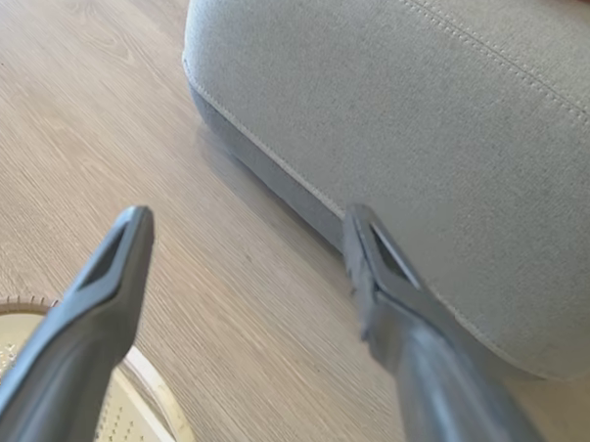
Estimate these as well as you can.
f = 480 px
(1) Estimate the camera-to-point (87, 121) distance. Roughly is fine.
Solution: about 634 millimeters
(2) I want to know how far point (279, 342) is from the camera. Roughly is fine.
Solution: about 547 millimeters
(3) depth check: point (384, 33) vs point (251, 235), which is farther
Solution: point (251, 235)
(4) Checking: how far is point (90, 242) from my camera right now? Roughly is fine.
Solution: about 536 millimeters
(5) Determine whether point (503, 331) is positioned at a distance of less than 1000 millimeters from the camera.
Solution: yes
